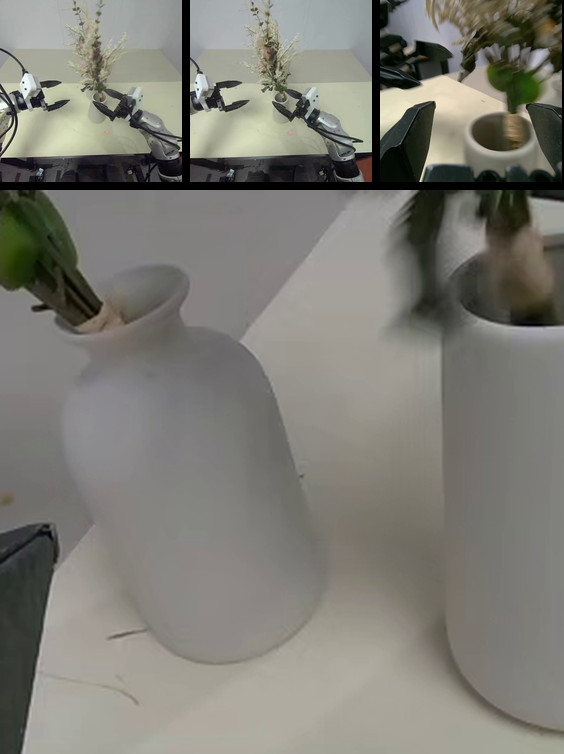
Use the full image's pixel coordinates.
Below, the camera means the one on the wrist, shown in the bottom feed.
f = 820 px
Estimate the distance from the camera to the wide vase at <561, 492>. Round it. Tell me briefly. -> Close to 20 cm.
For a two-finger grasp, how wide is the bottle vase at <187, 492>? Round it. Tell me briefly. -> It measures about 7 cm.
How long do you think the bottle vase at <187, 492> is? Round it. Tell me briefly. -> Around 15 cm long.
